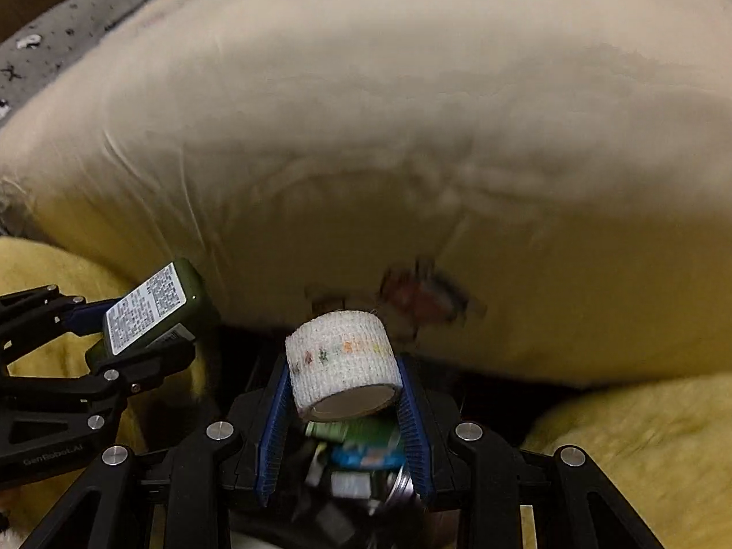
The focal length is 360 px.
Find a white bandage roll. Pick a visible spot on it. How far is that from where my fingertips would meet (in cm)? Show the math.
Where the fingertips would meet: at (343, 376), depth ≈ 12.9 cm
White bandage roll: at (341, 363), depth ≈ 9.9 cm
Forward = object depth − fingertip depth = 9.9 − 12.9 = -3.0 cm
Right of the fingertips ≈ -0.1 cm
Down from the fingertips ≈ -1.2 cm
Distance = √(forward² + right² + down²) = √((-3.0)² + (-0.1)² + (-1.2)²) = 3.2 cm
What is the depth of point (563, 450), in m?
0.066
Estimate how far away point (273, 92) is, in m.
0.129
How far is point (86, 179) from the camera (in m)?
0.203
